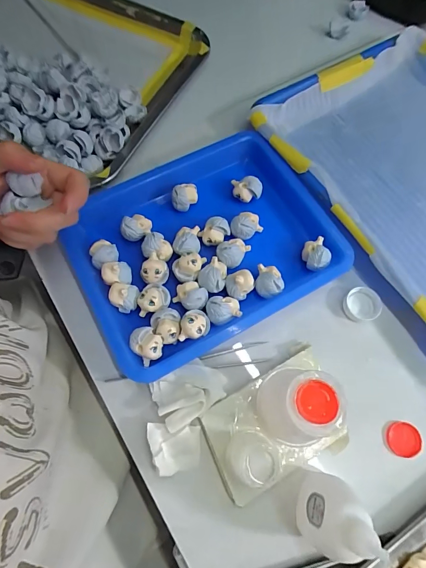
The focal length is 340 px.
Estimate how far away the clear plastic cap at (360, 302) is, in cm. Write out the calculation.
Endpoints: (342, 304), (383, 304)
Real span ≈ 3.6 cm
Apparent span = 383 − 342 = 41 px
Depth = focal length × real span ÷ apparent span = 340 × 3.6 ÷ 41 = 29.9 cm
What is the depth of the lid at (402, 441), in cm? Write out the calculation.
Endpoints: (383, 439), (422, 439)
Real span ≈ 3.0 cm
Apparent span = 422 − 383 = 39 px
Depth = focal length × real span ÷ apparent span = 340 × 3.0 ÷ 39 = 26.2 cm
